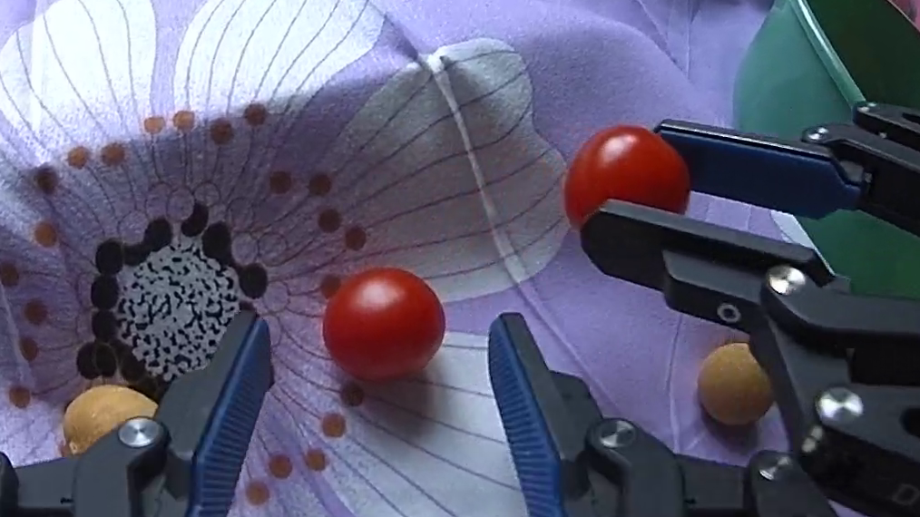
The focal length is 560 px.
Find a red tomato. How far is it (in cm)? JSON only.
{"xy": [384, 324], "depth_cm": 12.6}
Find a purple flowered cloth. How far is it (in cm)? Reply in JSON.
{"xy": [92, 82], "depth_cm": 13.7}
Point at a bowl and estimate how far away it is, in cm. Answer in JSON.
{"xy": [847, 53], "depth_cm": 23.6}
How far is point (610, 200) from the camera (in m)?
0.114
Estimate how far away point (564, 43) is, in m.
0.179
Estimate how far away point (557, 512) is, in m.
0.062
